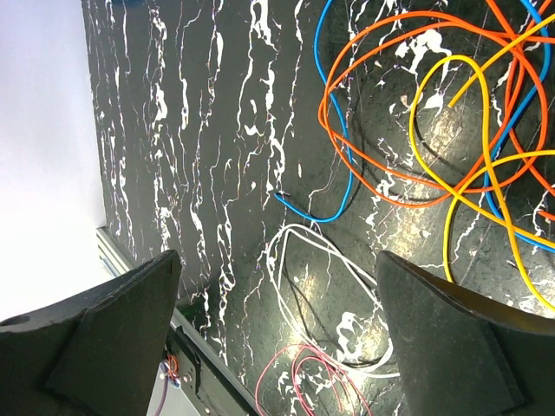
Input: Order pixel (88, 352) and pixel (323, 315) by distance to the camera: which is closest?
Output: I'd say pixel (88, 352).
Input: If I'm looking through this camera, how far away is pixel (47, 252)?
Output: Pixel (47, 252) sits about 67.1 centimeters away.
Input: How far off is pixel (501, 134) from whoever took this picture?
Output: The camera is 15.6 centimeters from pixel (501, 134).
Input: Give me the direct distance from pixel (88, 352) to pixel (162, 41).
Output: That's roughly 35.8 centimeters.
